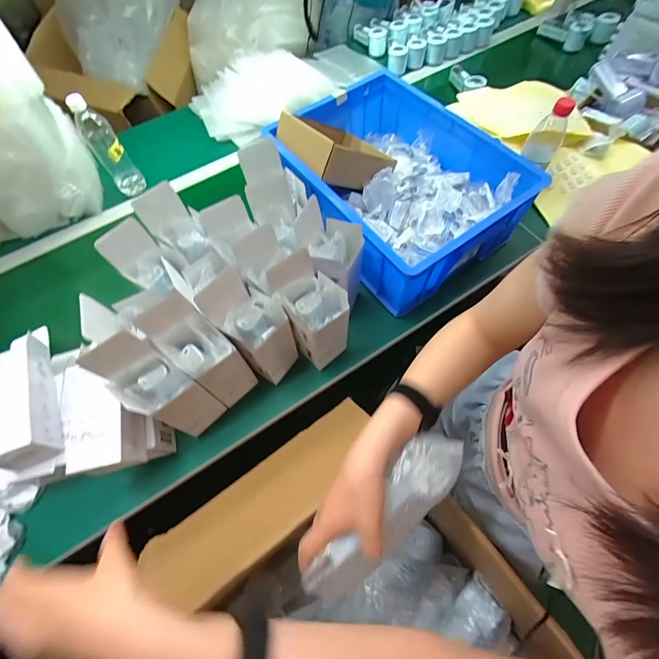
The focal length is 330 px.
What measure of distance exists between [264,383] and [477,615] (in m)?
0.50

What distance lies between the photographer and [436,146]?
74.0 centimetres

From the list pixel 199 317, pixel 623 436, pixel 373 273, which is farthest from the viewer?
pixel 373 273

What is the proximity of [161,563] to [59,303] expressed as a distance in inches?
33.00

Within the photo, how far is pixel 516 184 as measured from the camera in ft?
1.82

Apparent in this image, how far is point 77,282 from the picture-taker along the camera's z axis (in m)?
0.96

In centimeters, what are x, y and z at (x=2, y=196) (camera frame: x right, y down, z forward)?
(-69.9, -28.4, 71.6)

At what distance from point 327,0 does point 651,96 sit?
93.5 cm

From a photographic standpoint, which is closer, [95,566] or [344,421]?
[95,566]

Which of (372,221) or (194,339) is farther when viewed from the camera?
(372,221)

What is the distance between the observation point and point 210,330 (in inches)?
19.60

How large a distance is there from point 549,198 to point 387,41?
0.72m

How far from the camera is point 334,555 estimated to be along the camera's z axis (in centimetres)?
32.5

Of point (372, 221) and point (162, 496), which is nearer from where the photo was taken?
point (162, 496)

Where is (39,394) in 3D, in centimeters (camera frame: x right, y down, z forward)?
(-44.6, 10.1, 51.5)

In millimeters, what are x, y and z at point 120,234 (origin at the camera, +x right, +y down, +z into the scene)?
(-306, -139, 492)

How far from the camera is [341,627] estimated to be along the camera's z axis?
0.27 m

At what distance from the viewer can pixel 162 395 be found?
47.4 centimetres

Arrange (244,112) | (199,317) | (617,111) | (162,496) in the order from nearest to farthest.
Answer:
(199,317) < (162,496) < (617,111) < (244,112)

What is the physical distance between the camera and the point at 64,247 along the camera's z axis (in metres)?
0.86

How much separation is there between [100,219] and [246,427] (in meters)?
0.66

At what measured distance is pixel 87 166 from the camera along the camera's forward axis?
837 millimetres

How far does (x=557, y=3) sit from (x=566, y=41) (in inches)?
6.75
